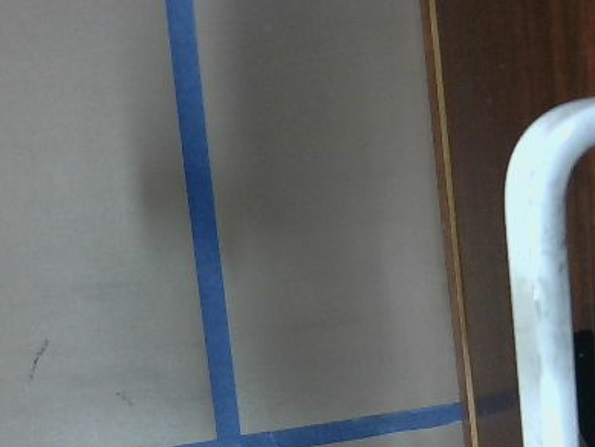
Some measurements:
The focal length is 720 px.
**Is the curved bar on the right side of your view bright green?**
No, the curved bar on the right is white.

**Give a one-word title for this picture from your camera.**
Tape

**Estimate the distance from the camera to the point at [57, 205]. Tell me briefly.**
About 29.1 centimetres.

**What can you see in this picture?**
A pale grey-beige surface marked with strips of blue tape, with a dark reddish-brown wooden area and a curved white bar along the right side.

